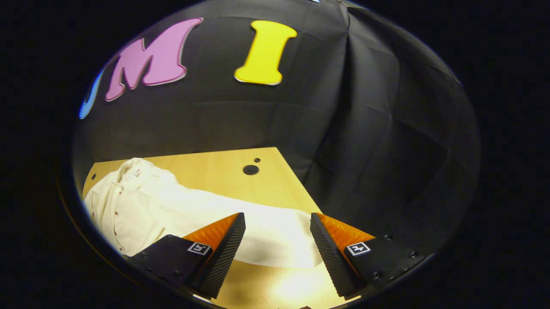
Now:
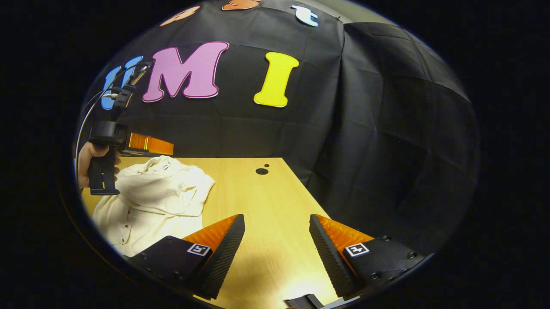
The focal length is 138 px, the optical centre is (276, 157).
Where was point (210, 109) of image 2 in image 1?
[179, 97]
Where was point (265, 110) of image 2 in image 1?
[251, 90]
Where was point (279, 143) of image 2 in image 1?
[272, 129]
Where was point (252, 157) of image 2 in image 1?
[239, 148]
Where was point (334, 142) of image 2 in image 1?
[339, 129]
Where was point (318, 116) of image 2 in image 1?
[320, 97]
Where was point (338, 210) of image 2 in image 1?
[340, 207]
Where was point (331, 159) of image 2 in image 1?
[335, 148]
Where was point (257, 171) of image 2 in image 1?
[244, 170]
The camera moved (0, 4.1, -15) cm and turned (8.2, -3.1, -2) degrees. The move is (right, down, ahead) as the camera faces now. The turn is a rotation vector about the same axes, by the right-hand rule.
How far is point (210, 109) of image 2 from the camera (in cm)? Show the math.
In image 1: (179, 97)
Lens distortion: too large to triangulate
Depth by eye ≈ 49.5 cm
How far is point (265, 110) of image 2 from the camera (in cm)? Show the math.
In image 1: (251, 90)
Lens distortion: too large to triangulate
Depth by eye ≈ 58.3 cm
